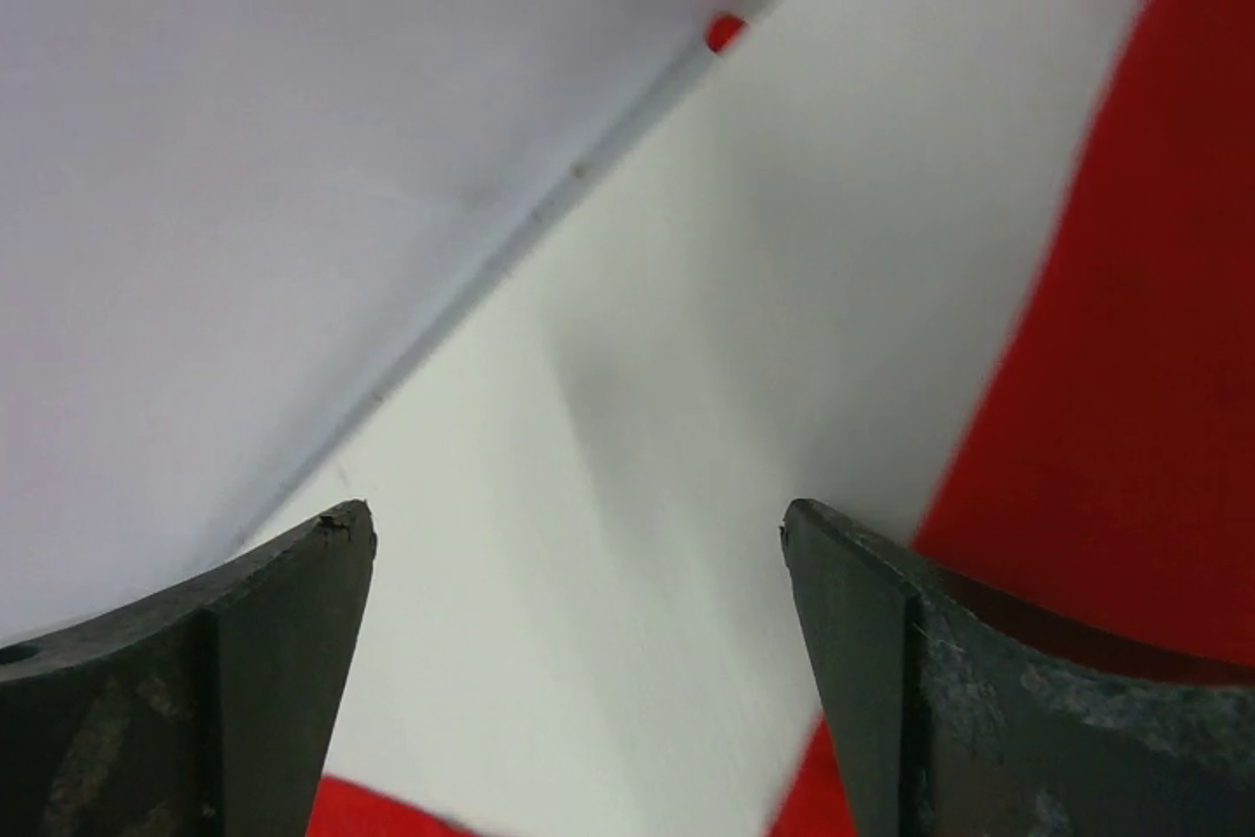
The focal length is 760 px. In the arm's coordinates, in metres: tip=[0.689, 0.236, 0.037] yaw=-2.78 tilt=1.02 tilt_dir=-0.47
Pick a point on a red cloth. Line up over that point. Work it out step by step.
Red cloth: at (1123, 506)
Going straight down, the gripper lands at: (728, 502)
Offset right in the picture ≈ 0.076 m
Offset up in the picture ≈ 0.015 m
Picture right, in the arm's axes = (cos(yaw), sin(yaw)) = (cos(-2.78), sin(-2.78)) = (-0.935, -0.354)
Picture up, in the arm's axes = (-sin(yaw), cos(yaw)) = (0.354, -0.935)
Move = offset right · picture right + offset up · picture up = 0.076 · (-0.935, -0.354) + 0.015 · (0.354, -0.935) = (-0.066, -0.041) m
Target = tip + move = (0.689, 0.236) + (-0.066, -0.041) = (0.623, 0.195) m
Distance to move = √((-0.066)² + (-0.041)²) = 0.078 m
Lined up to begin with (within 0.02 m)? 0.078 ≥ 0.02, so no
